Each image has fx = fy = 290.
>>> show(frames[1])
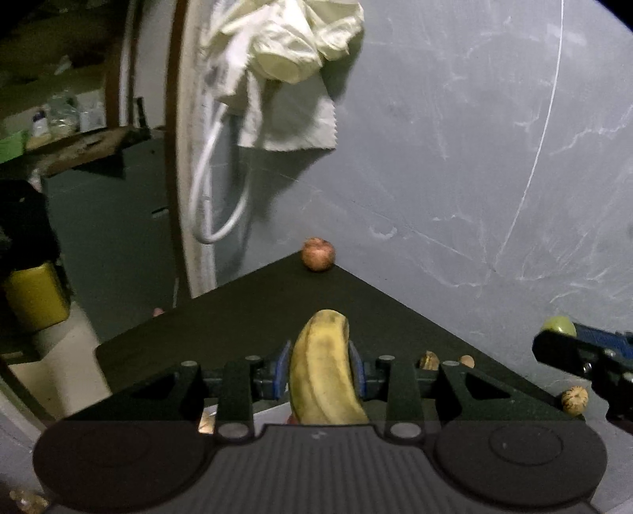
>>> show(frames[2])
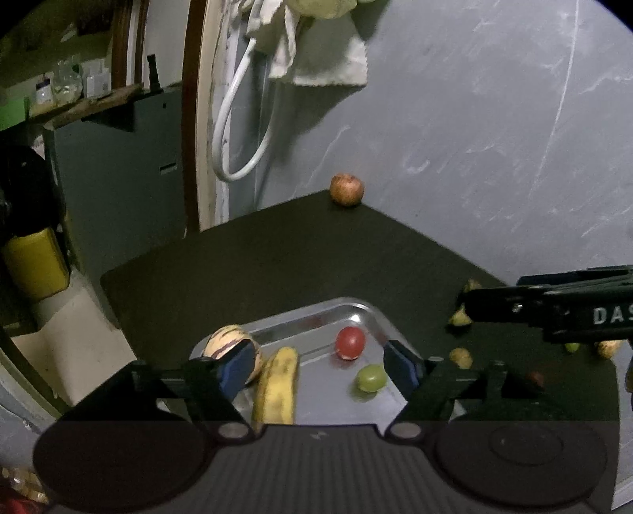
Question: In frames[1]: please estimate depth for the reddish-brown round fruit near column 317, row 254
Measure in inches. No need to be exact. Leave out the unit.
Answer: 22

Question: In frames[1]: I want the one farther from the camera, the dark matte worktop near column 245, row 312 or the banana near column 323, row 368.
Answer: dark matte worktop

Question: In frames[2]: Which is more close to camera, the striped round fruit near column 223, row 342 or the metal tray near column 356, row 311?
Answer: striped round fruit

